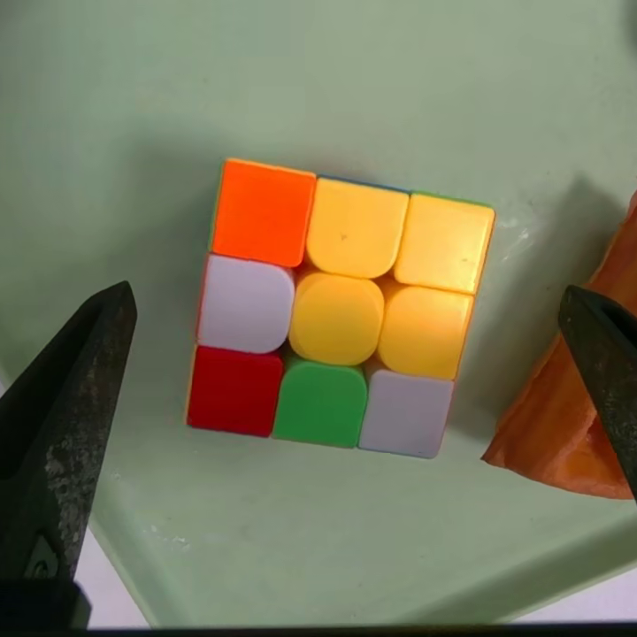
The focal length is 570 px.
The width across the puzzle cube located at <340, 309> works out to five centimetres.
The camera sees the puzzle cube located at <340, 309> at a depth of twelve centimetres.
